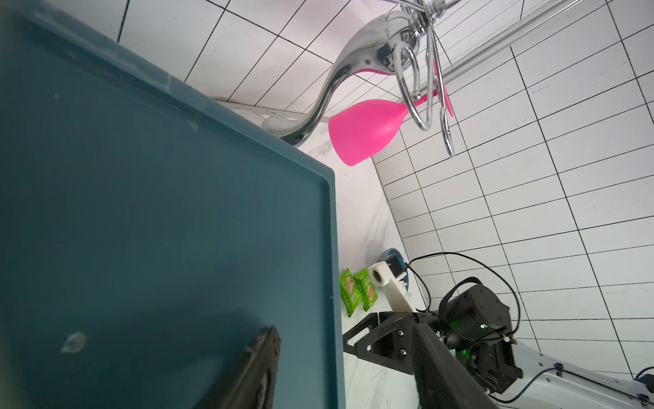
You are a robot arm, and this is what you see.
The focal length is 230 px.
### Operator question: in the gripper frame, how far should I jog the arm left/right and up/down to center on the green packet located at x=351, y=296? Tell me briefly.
Go 3.1 centimetres right and 28.1 centimetres down.

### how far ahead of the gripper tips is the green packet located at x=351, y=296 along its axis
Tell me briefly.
About 28.0 centimetres along the axis.

